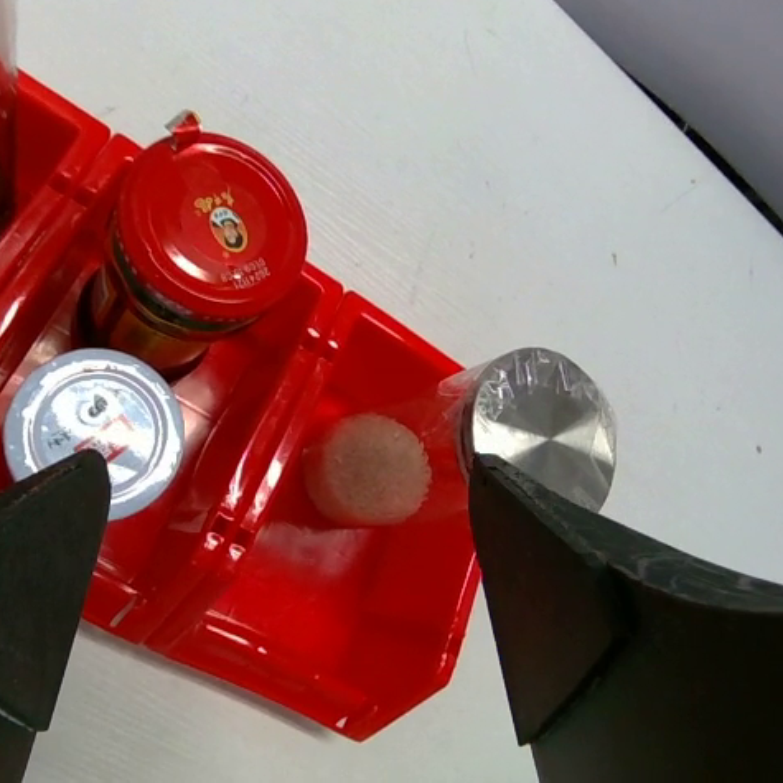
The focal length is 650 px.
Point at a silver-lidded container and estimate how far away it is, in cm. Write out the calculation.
Position in the image: (99, 399)
Opposite edges: (17, 393), (179, 464)
Size in pixels = √((179 - 17)² + (464 - 393)²) = 177 px
True size ≈ 6.0 cm
Depth = focal length × true size / size in pixels = 650 × 6.0 / 177 = 22.0 cm
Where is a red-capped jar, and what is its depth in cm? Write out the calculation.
Position in the image: (210, 223)
Opposite edges: (114, 215), (288, 291)
Size in pixels = √((288 - 114)² + (291 - 215)²) = 190 px
True size ≈ 6.1 cm
Depth = focal length × true size / size in pixels = 650 × 6.1 / 190 = 20.9 cm
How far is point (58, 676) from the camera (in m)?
0.122
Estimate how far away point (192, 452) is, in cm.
32.7
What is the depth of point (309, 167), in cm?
39.8
